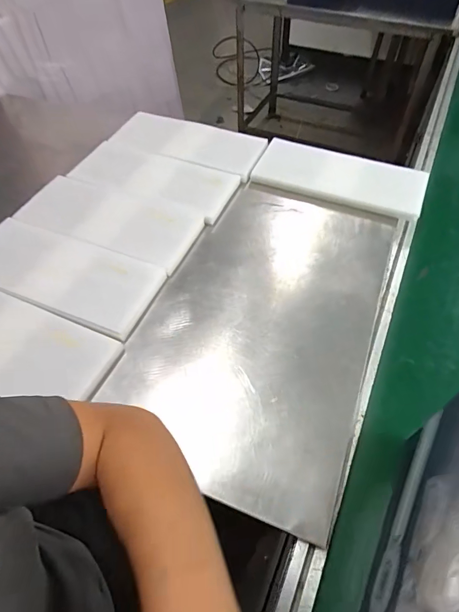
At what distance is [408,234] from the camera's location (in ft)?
2.622

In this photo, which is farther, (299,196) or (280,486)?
(299,196)

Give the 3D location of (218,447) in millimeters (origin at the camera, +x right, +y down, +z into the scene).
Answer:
(-15, 211, 562)

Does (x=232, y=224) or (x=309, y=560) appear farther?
(x=232, y=224)

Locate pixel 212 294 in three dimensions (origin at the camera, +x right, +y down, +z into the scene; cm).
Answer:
(-3.1, -2.2, 71.5)

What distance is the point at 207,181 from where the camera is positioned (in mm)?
876

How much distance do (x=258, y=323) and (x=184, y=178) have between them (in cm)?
43.0

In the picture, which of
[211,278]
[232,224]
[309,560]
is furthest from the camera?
[232,224]

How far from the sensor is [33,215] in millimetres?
840

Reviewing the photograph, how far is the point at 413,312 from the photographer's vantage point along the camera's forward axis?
2.307 feet

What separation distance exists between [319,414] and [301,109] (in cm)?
257.8

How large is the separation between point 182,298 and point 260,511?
381mm

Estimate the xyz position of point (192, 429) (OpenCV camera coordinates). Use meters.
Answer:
(-0.056, 0.191, 0.581)

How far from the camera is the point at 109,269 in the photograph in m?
0.734

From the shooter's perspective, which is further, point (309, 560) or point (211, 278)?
point (211, 278)

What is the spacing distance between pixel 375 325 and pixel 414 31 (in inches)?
57.35

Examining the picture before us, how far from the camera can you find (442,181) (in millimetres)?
899

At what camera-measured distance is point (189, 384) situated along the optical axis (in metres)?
0.624

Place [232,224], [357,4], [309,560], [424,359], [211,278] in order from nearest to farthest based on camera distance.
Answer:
[309,560]
[424,359]
[211,278]
[232,224]
[357,4]

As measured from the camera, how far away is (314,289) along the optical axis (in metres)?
0.706

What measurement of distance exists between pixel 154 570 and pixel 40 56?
1463 mm

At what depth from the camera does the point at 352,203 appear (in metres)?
0.831

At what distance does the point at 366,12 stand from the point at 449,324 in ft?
5.244
